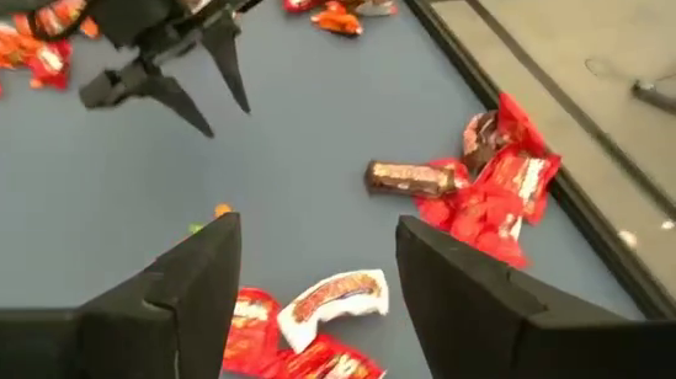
Determine the length of the brown candy bar at (409, 180). In centimetres, please. Use a full sentence. -> In real life, the brown candy bar at (409, 180) is about 9.9 centimetres long.
Camera-to-brown candy bar at (409, 180) range, in centimetres? Use a full sentence. -> The brown candy bar at (409, 180) has a depth from the camera of 41.3 centimetres.
